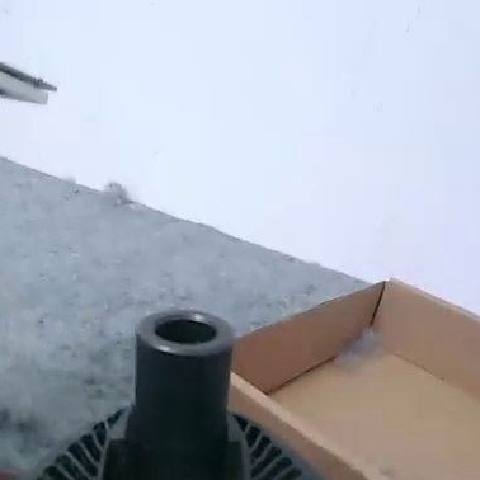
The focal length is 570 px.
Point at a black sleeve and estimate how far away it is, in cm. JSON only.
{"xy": [179, 382], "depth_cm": 10.5}
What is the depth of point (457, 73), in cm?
39.6
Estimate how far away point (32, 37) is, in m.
0.585
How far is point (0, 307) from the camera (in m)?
0.330
